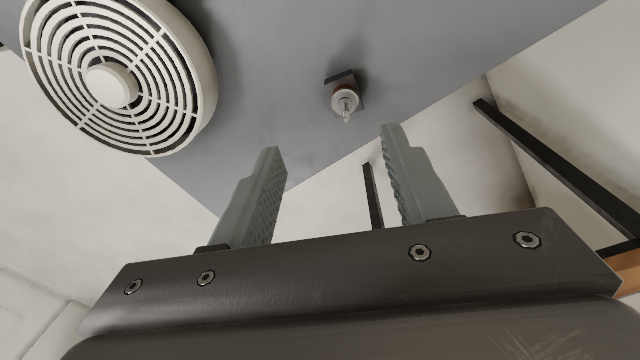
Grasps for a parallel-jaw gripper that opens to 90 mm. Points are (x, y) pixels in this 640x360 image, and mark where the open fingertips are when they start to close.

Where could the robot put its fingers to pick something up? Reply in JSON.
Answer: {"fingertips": [[322, 110], [367, 98]]}

